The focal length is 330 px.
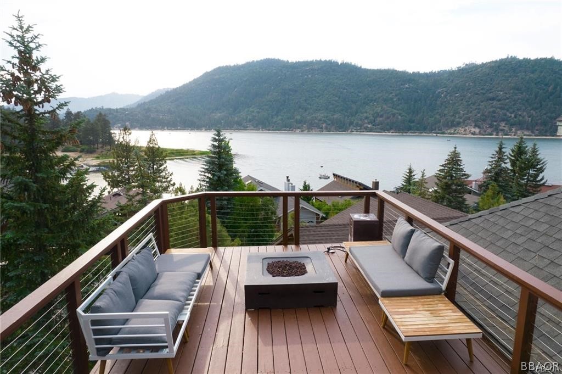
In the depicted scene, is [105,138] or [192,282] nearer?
[192,282]

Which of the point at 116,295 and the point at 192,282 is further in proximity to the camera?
the point at 192,282

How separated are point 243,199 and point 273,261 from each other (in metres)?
11.7

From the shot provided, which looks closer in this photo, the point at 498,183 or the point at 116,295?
the point at 116,295

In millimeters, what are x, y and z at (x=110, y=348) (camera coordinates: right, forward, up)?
(-1104, 2160, -1042)

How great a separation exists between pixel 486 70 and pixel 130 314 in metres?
59.0

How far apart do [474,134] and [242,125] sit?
4066cm

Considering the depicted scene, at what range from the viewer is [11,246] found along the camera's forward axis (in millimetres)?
11211

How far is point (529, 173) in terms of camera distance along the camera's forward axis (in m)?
34.8

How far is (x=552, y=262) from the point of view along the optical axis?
11.8 feet

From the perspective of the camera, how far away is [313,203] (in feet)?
104

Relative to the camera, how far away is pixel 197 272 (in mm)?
3244

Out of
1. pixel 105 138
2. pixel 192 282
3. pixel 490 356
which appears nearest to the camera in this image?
pixel 490 356

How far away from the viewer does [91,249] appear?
2.49 meters

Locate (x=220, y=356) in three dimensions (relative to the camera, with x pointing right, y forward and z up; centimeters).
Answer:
(-44, 247, -125)

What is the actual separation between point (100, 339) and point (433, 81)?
2496 inches

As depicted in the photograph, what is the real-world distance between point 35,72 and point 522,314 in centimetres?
1450

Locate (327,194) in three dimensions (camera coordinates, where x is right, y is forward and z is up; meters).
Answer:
(0.67, 4.83, -0.11)

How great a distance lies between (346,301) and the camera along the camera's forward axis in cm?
331

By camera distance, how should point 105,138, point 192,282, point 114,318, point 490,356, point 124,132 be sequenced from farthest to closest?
1. point 105,138
2. point 124,132
3. point 192,282
4. point 490,356
5. point 114,318

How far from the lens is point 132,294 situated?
2525 mm

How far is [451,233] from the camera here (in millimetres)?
2848

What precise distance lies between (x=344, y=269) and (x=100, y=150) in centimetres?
3224
